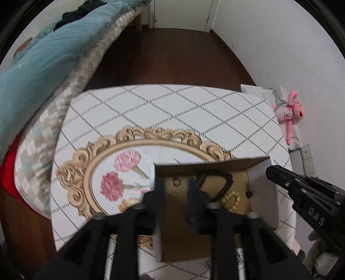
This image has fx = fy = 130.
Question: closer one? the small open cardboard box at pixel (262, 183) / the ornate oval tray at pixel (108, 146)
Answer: It's the small open cardboard box.

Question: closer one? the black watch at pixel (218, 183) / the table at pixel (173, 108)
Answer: It's the black watch.

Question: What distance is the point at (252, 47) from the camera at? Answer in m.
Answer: About 0.79 m from the camera.

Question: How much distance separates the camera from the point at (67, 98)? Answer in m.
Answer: Depth: 0.27 m.

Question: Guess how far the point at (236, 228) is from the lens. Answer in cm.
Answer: Roughly 6 cm from the viewpoint.

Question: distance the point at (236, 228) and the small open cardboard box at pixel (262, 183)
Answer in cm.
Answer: That's roughly 16 cm.

